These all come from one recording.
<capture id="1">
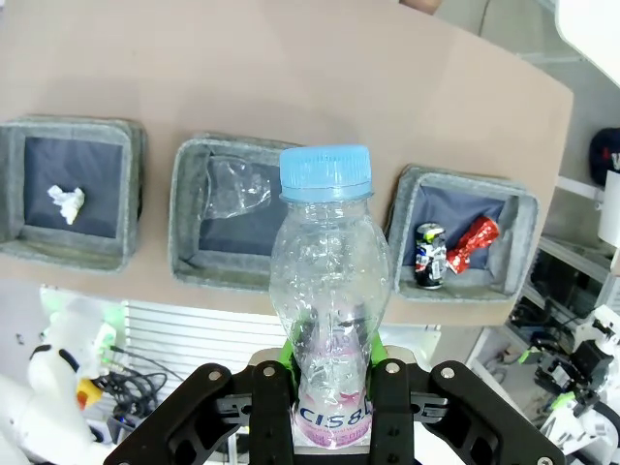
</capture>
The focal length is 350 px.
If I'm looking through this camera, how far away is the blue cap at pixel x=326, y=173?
10.2 cm.
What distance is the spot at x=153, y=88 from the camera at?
47.6 cm.
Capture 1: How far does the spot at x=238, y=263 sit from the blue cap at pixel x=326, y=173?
51.4 cm.
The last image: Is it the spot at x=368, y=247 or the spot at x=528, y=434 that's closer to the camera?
The spot at x=528, y=434.
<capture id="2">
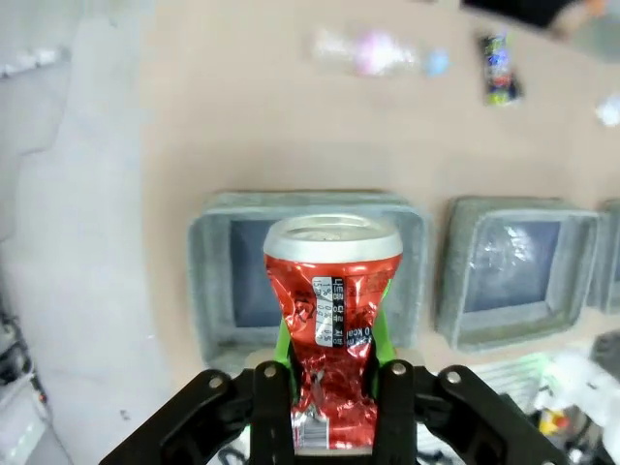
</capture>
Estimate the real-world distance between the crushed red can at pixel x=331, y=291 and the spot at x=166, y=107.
40.9 cm.
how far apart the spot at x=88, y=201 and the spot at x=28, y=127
48.5 cm.
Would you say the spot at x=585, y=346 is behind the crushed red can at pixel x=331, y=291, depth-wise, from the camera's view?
Yes.
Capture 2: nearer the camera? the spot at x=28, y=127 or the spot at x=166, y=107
The spot at x=166, y=107.
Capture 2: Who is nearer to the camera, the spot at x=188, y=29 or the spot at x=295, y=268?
The spot at x=295, y=268.
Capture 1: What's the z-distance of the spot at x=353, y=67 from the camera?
52.2 cm.
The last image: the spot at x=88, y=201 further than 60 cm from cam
Yes.
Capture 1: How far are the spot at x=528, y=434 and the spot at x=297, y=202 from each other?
9.7 cm.
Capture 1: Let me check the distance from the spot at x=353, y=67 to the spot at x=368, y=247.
50.3 cm.
